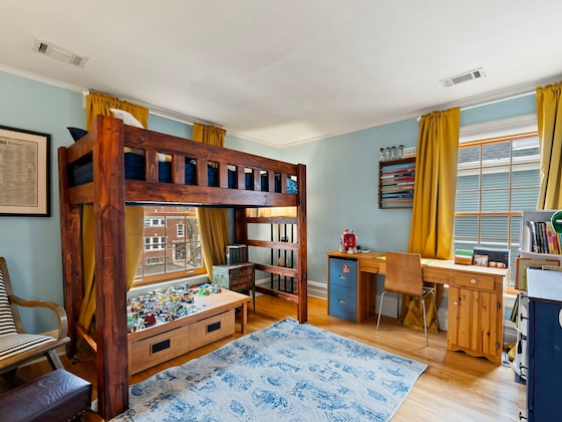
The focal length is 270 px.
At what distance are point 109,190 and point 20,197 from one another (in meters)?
1.33

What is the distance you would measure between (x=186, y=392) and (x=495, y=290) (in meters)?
2.57

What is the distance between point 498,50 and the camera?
197 centimetres

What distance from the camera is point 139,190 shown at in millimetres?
1669

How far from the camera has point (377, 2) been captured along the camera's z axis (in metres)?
1.50

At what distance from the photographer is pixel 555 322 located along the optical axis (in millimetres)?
1201

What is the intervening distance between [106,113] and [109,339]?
6.76 feet

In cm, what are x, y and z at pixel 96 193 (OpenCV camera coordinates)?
(-109, -10, 155)

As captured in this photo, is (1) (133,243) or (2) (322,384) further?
(1) (133,243)

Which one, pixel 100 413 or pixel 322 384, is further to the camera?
pixel 322 384

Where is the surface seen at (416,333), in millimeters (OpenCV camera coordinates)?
(1441, 1297, 2875)

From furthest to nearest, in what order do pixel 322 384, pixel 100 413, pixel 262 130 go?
pixel 262 130
pixel 322 384
pixel 100 413

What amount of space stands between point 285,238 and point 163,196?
2.48 m

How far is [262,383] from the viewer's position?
6.39ft

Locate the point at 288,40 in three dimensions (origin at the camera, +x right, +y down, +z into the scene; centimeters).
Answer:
(5, -116, 181)

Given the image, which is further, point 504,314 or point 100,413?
point 504,314

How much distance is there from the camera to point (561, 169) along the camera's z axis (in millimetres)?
2329

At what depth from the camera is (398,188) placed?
10.7 feet

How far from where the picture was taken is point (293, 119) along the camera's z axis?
333cm

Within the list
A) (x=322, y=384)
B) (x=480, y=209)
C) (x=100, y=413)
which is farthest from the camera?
(x=480, y=209)

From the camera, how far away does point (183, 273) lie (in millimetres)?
3364

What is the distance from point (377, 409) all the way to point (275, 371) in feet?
2.51

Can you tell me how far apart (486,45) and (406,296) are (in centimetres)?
246
